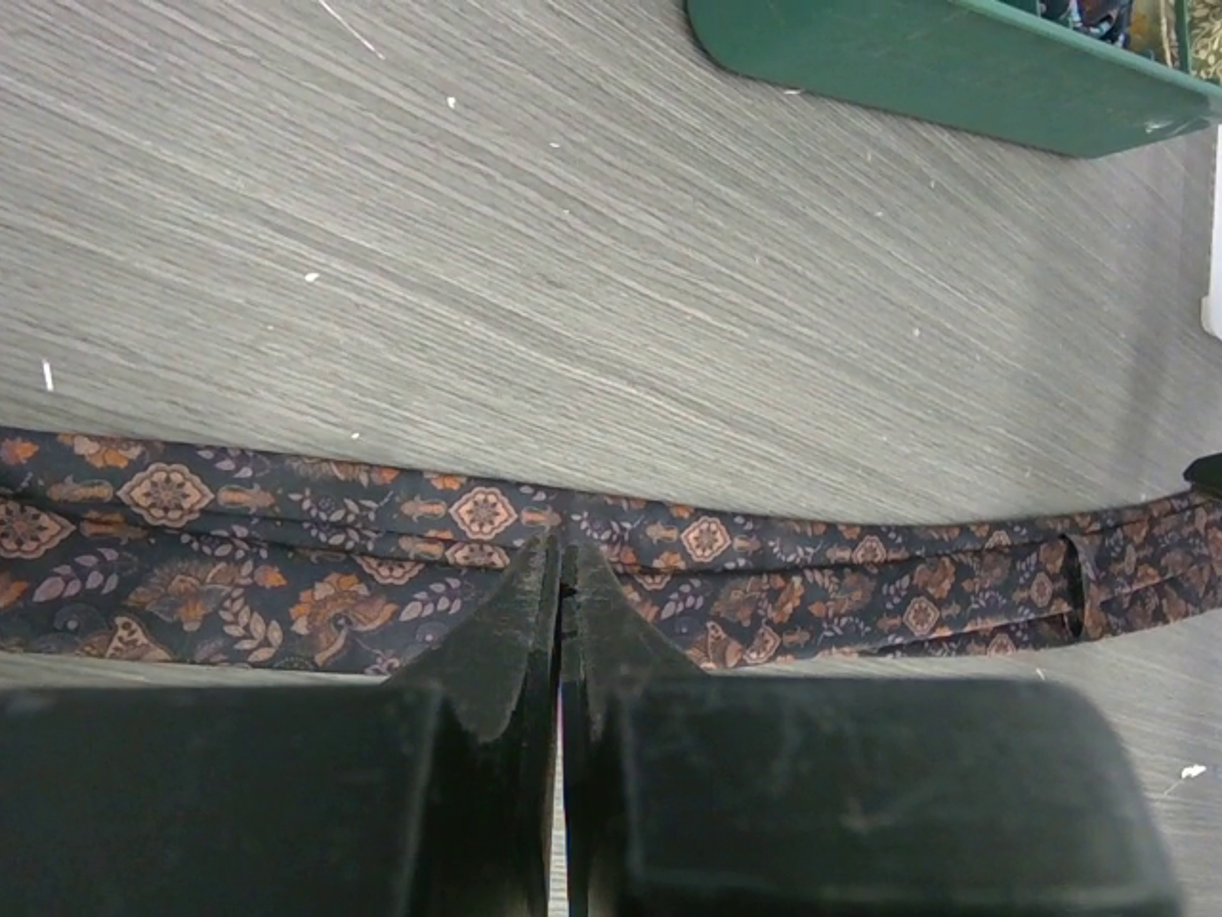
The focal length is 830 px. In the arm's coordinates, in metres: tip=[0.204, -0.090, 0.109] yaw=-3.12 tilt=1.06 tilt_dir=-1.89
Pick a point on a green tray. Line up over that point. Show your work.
Green tray: at (967, 65)
Going straight down, the gripper lands at: (377, 553)
Offset right in the picture ≈ 0.196 m
Offset up in the picture ≈ 0.177 m
Picture right, in the arm's axes = (cos(yaw), sin(yaw)) = (cos(-3.12), sin(-3.12)) = (-1.000, -0.022)
Picture up, in the arm's axes = (-sin(yaw), cos(yaw)) = (0.022, -1.000)
Move = offset right × picture right + offset up × picture up = 0.196 × (-1.000, -0.022) + 0.177 × (0.022, -1.000) = (-0.192, -0.181) m
Goal = tip + move = (0.204, -0.090) + (-0.192, -0.181) = (0.012, -0.271) m
Distance to move = √((-0.192)² + (-0.181)²) = 0.264 m
Lined up to begin with (within 0.02 m)? 0.264 ≥ 0.02, so no
